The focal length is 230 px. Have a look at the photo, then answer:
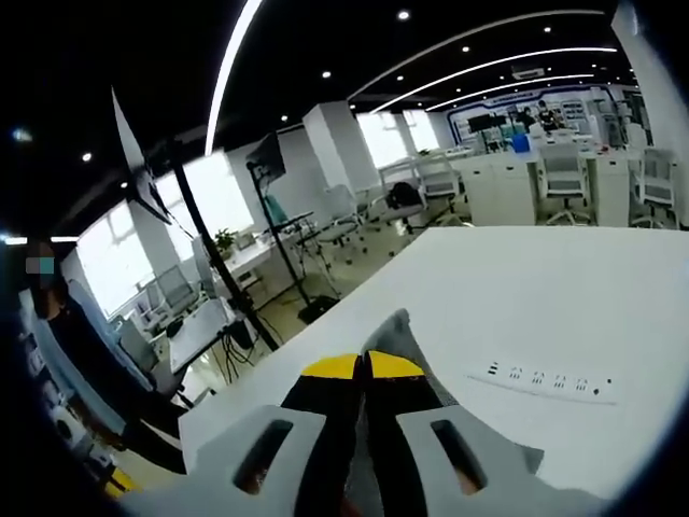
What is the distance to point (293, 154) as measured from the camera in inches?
182.44

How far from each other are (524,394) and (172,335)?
39.49 inches

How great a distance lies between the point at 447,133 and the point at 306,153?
392.0cm

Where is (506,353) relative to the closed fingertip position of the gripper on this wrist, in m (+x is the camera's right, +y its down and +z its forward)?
(0.251, 0.127, 0.180)

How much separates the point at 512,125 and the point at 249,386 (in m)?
6.058

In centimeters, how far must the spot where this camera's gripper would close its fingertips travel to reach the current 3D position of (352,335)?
42.9

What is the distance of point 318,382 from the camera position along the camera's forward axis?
0.078m

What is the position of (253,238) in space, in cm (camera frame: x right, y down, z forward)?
(-136.2, -15.1, 277.0)

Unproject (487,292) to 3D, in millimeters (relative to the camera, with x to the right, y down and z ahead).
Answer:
(310, 101, 477)

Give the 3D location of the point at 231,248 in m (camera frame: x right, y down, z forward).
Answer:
(-1.622, -0.024, 2.632)

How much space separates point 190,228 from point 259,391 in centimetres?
436.5

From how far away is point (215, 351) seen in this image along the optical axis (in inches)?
81.87

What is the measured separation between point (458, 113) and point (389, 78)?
2.589 meters

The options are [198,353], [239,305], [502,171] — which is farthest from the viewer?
[502,171]

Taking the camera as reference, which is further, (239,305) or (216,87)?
(216,87)

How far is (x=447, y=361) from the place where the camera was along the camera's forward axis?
0.357 metres

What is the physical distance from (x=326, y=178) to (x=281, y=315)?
3.151 m

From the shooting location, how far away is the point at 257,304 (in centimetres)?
279.1

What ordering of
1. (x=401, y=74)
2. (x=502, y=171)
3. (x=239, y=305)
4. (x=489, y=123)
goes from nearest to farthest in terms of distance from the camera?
(x=239, y=305) < (x=502, y=171) < (x=401, y=74) < (x=489, y=123)

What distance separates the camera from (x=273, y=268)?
9.514 feet

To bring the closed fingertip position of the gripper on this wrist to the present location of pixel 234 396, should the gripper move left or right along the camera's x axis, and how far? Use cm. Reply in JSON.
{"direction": "left", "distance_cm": 31.9}

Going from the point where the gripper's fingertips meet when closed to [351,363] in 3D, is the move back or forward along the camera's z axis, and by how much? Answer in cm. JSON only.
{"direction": "back", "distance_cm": 3.3}

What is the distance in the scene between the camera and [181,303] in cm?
244.6

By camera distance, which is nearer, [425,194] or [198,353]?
[198,353]

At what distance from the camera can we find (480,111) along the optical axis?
4672mm

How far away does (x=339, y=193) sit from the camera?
339.5 centimetres

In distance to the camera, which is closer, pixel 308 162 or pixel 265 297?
pixel 265 297
